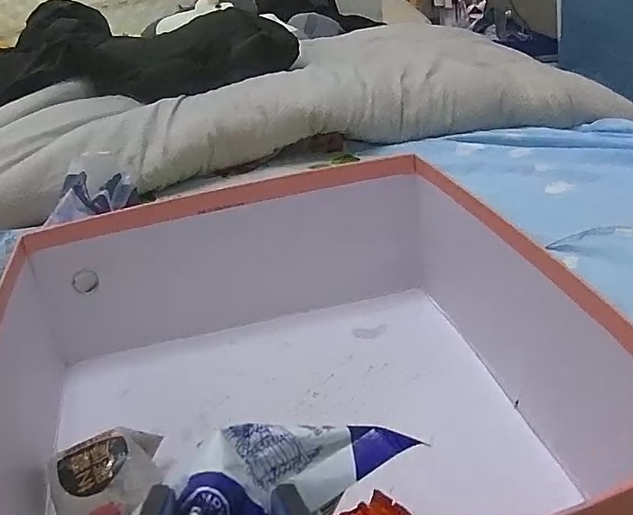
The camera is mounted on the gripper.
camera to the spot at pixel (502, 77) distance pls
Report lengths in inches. 33.3
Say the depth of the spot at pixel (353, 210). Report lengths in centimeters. 48.3
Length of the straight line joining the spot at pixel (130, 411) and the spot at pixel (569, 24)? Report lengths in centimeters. 174.7
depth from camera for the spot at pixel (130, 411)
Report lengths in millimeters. 418
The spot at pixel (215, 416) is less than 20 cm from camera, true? no
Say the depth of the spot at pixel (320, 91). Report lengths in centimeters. 80.2
